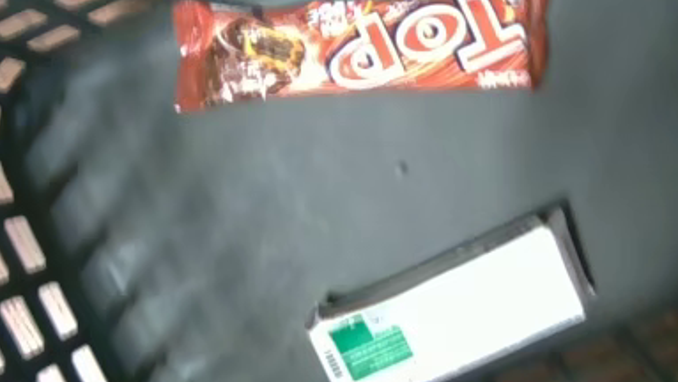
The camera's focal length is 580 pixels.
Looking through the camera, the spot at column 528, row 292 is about 25.6 centimeters away.
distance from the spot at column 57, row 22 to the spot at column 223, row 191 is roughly 10.2 centimeters
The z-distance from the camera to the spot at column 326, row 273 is 29.5 centimeters.
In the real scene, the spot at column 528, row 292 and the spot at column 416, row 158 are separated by 8.4 centimeters, point to point.
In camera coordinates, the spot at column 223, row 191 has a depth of 30.1 centimeters.
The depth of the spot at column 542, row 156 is 27.2 centimeters.
